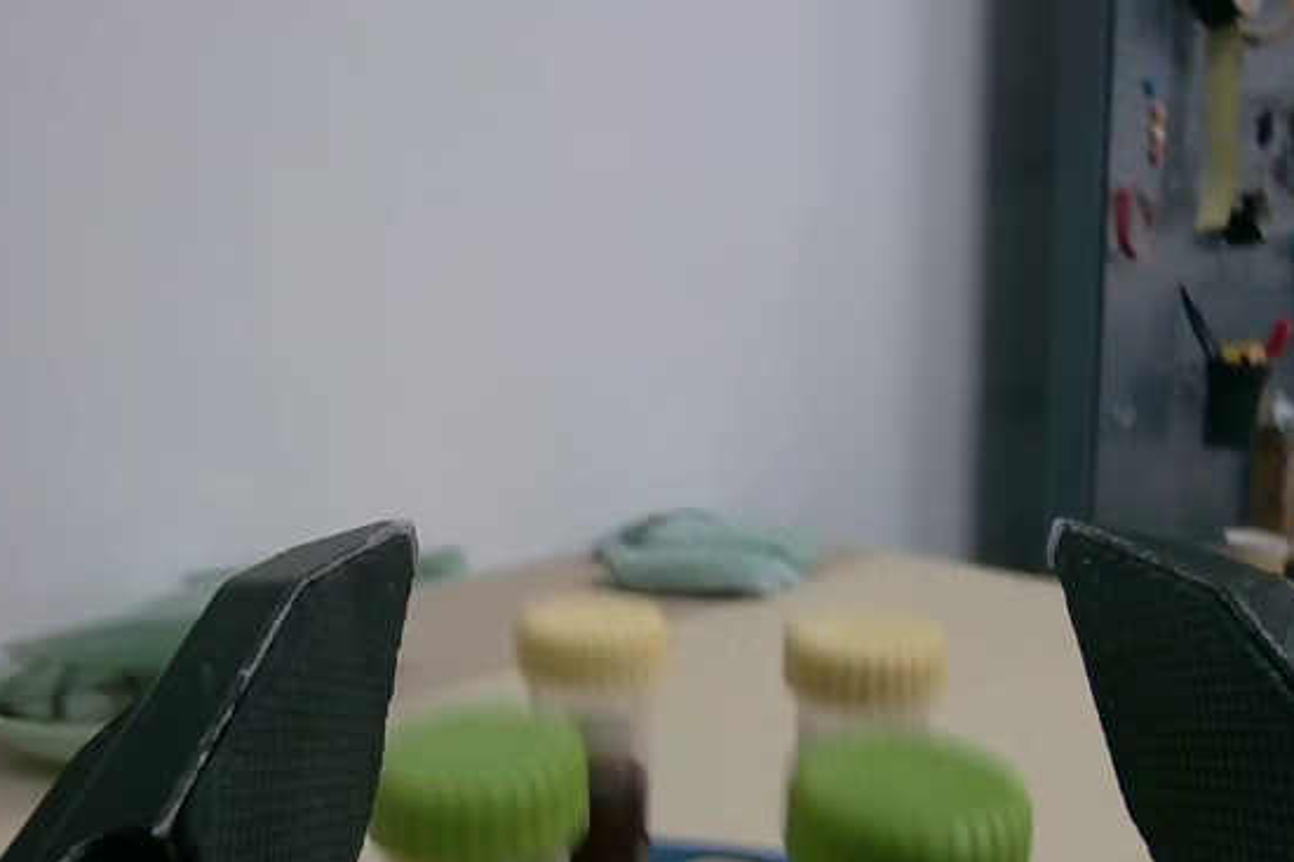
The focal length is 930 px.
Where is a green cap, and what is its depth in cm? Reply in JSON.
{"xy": [907, 823], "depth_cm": 12.4}
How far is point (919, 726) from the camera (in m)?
0.19
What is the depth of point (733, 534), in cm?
70.4
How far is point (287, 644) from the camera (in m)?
0.07
